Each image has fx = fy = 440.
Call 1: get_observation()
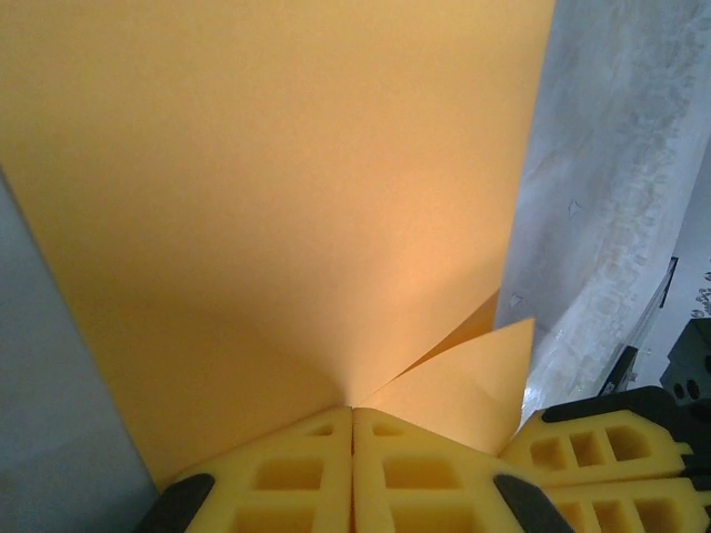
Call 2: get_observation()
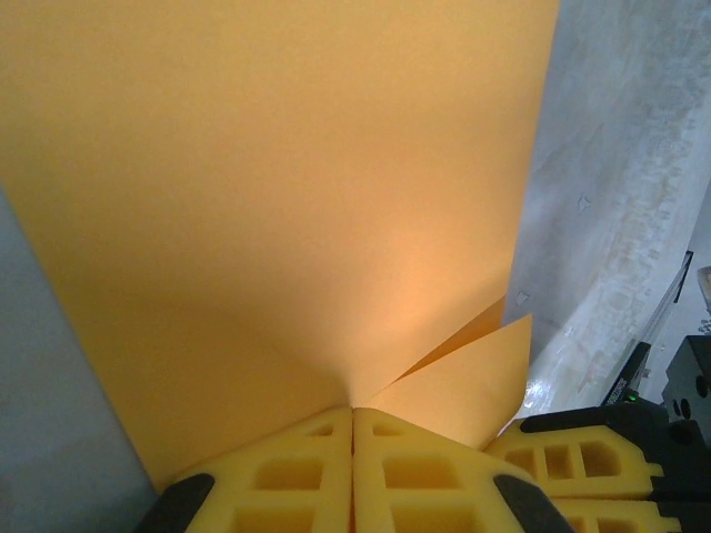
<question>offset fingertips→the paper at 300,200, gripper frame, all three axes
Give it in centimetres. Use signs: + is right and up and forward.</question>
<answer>[-0.8, 5.2, -0.4]</answer>
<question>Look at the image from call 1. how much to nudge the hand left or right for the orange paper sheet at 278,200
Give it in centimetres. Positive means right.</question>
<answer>-1.1</answer>
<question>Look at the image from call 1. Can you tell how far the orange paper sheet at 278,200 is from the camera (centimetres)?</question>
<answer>6.4</answer>
